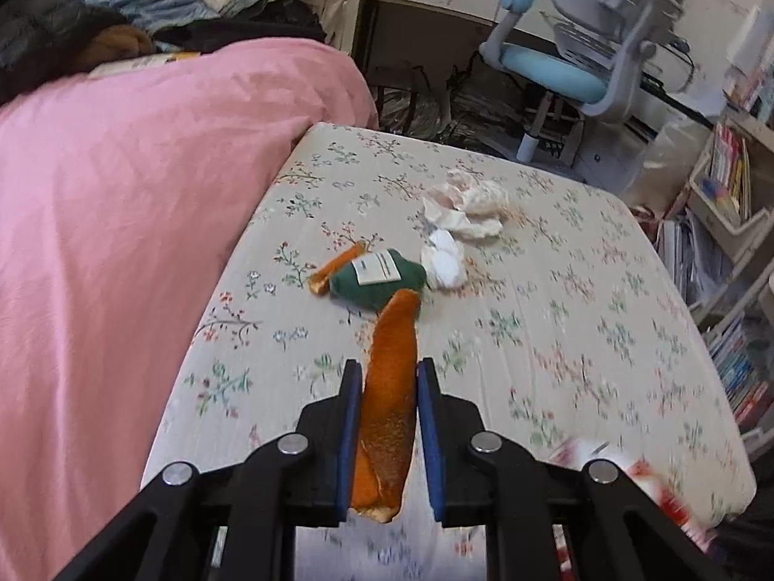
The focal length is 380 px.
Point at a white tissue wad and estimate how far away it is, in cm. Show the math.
Location: (445, 264)
Opposite edges: (421, 261), (464, 257)
Apparent size = sqrt((464 - 421)^2 + (261 - 257)^2) = 43 px
True size ≈ 3.6 cm
Distance from the camera = focal length * true size / apparent size = 380 * 3.6 / 43 = 31.8 cm
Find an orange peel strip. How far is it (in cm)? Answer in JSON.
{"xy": [388, 408], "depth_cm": 10.4}
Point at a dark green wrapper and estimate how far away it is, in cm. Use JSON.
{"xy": [378, 276], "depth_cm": 26.6}
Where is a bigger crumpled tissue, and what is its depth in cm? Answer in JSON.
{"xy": [467, 205], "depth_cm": 35.6}
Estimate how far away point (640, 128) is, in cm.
92.6
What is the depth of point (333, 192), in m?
0.371
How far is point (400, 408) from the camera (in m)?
0.104
